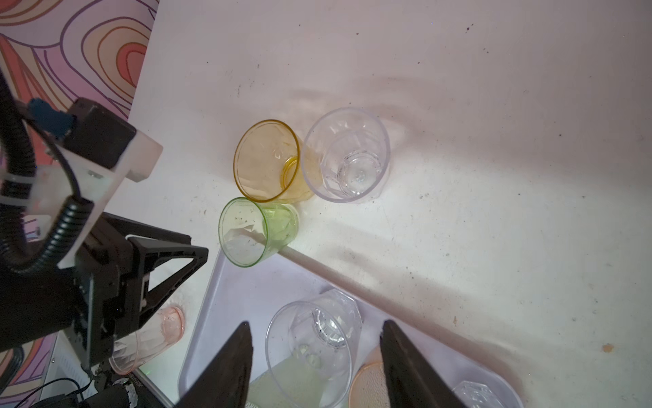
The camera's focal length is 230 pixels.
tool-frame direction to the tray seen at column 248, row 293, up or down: down
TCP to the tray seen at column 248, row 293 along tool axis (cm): 18.2
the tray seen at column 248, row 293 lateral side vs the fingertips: left
